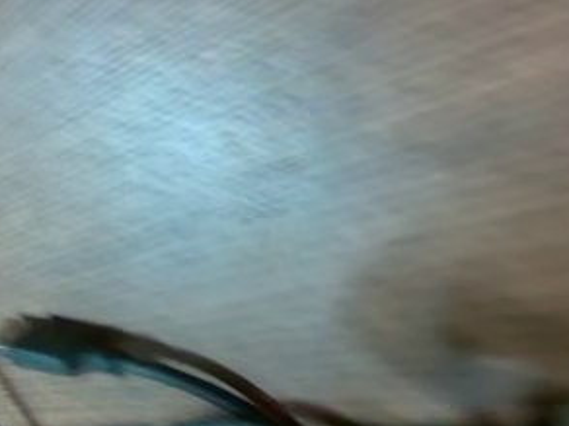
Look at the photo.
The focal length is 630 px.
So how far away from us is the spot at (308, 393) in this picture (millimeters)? It's roughly 131mm from the lens.
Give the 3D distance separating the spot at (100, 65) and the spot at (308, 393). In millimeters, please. ~85mm
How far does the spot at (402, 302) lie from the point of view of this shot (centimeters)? Around 11.7cm.
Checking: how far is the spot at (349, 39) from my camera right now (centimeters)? That's 11.2cm.
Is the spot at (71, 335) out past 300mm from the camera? no
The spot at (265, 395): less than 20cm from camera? yes
